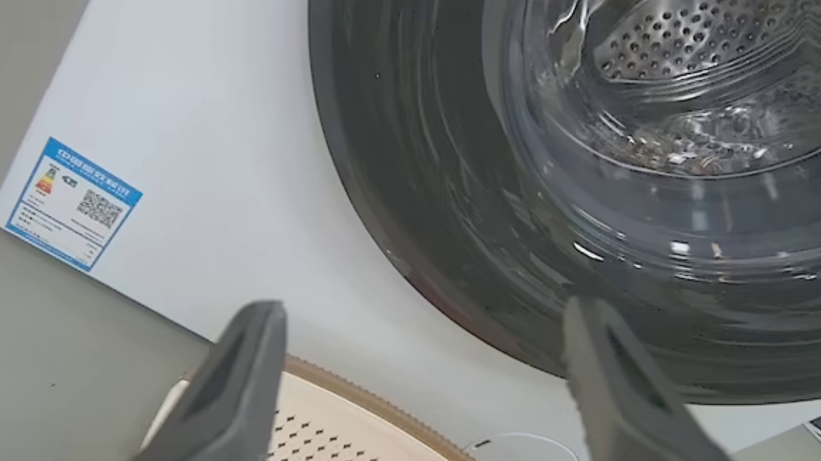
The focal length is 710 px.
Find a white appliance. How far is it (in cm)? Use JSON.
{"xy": [174, 189], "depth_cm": 54.5}
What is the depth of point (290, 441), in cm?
55.4
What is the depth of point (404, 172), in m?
0.449
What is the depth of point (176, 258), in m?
0.592
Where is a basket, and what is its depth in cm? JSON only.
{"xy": [353, 450], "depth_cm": 56.6}
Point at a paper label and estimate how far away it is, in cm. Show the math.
Location: (78, 199)
Opposite edges: (27, 182), (116, 232)
Span in the image = sqrt((116 - 27)**2 + (232 - 182)**2) = 102 px
Actual span ~ 7.8 cm
Depth = focal length * actual span / span in the image = 710 * 7.8 / 102 = 54.3 cm
